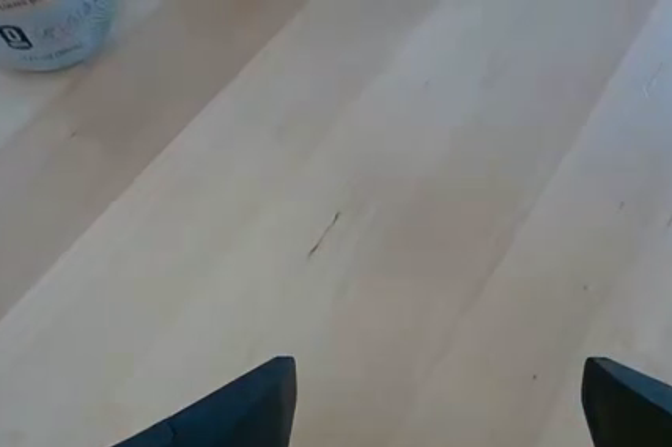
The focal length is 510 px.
In this picture, the canned beverage is left of the gripper or right? Reply in plain English.
=> Left.
fingertips to the canned beverage, forward component along the gripper's axis only? Reply in plain English.
=> That'd be 11.0 cm.
